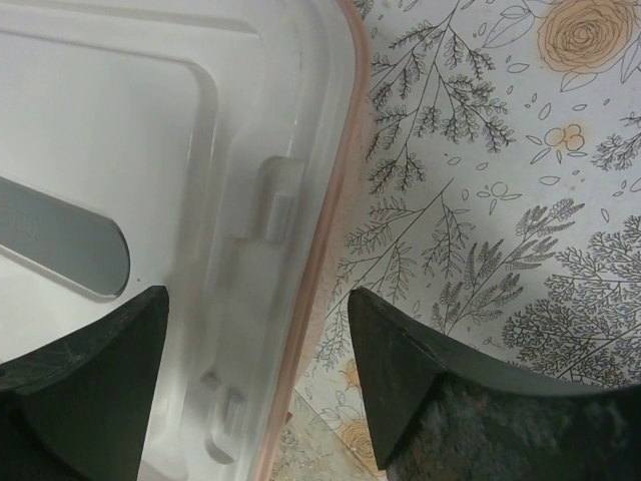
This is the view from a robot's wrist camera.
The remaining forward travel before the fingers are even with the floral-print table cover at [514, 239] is 7.8 centimeters.
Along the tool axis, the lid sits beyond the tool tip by 5.0 centimeters.
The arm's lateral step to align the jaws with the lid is 5.8 centimeters to the left.
